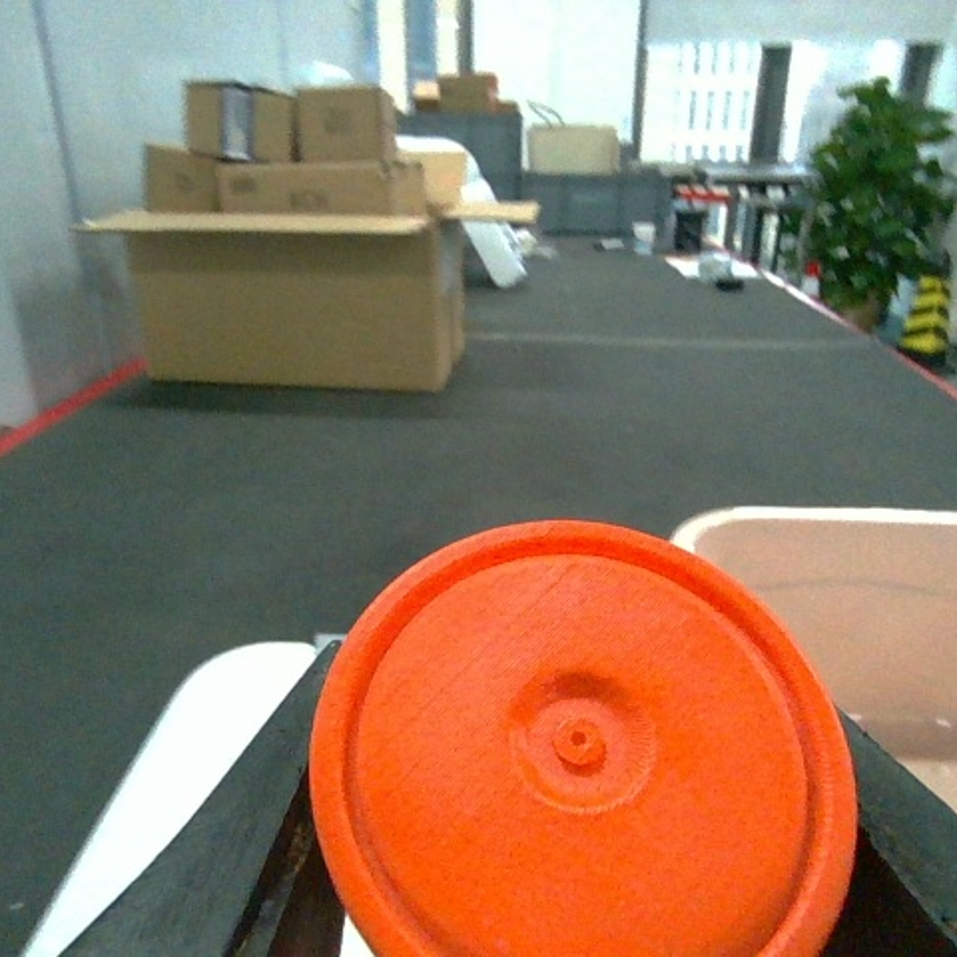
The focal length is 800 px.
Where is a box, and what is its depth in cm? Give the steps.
Location: (345, 120)
Endpoints: (298, 123), (395, 123)
Size in the image = 395 - 298 = 97 px
Real size ≈ 13.3 cm
Distance from the camera = focal length * real size / size in the image = 800 * 13.3 / 97 = 109.7 cm
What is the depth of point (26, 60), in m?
1.06
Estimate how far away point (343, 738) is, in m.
0.07
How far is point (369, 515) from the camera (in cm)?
81.3
